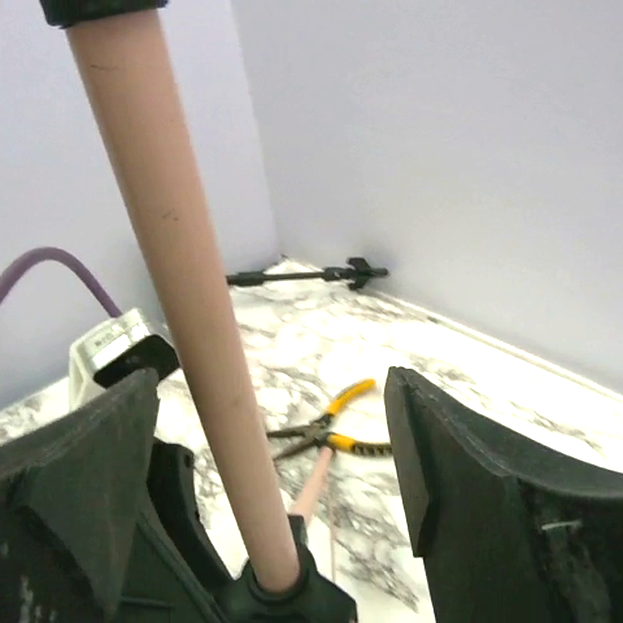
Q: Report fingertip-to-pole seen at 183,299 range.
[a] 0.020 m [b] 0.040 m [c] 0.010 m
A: b
